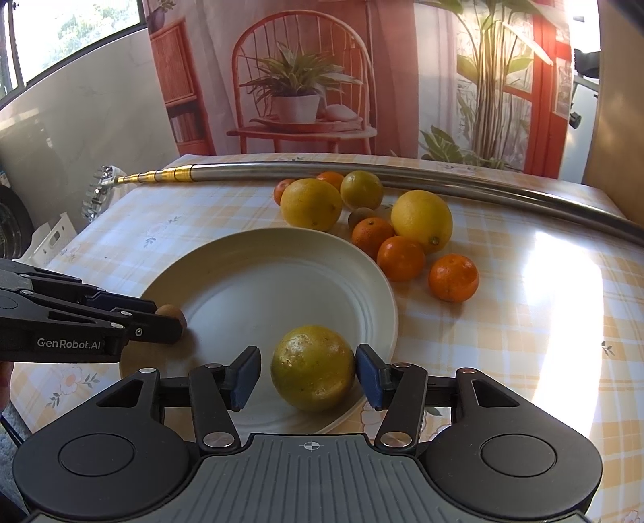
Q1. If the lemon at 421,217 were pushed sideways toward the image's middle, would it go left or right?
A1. left

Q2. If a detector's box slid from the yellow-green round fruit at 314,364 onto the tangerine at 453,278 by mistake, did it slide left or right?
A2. right

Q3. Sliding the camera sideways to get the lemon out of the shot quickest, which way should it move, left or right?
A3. left

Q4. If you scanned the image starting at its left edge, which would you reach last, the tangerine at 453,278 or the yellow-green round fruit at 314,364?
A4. the tangerine

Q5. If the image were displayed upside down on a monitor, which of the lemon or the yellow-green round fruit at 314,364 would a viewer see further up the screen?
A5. the yellow-green round fruit

